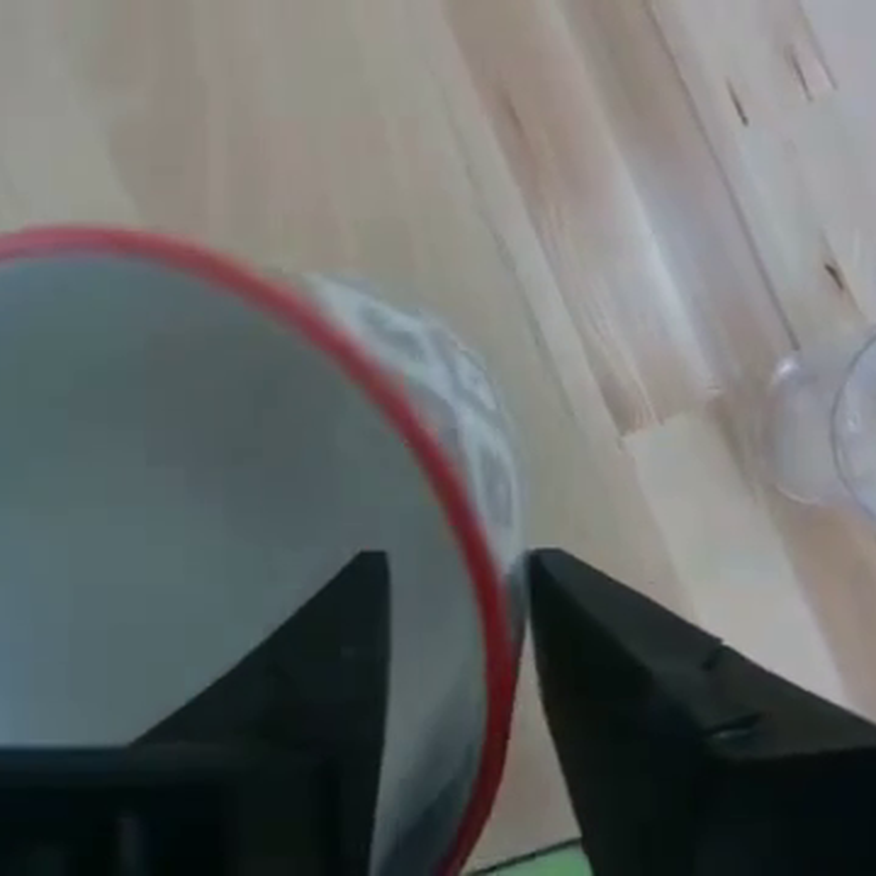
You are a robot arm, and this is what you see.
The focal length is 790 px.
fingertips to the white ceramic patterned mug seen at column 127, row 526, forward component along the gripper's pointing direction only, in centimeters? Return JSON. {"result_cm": 2.1}
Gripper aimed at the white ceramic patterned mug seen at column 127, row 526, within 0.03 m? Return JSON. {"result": false}
